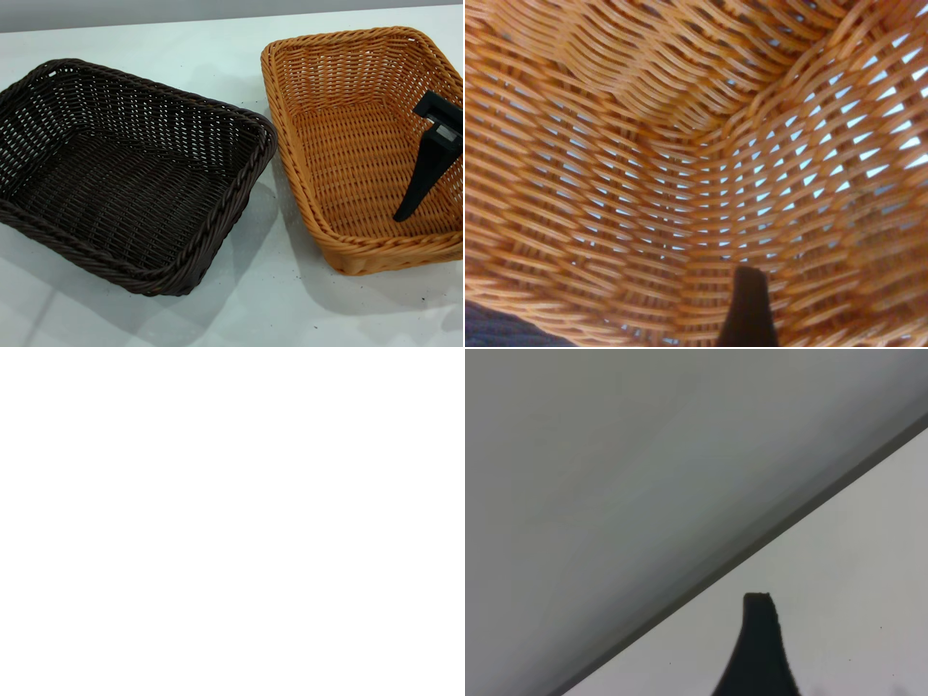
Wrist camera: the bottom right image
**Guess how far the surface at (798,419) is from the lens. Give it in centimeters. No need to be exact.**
39

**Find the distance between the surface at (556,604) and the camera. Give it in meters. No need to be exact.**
0.43

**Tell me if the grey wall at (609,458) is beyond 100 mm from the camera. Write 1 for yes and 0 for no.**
1

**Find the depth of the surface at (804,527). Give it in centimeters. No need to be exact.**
43

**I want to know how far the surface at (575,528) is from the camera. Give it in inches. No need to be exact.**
14

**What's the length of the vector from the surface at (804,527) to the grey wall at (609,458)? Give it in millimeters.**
207

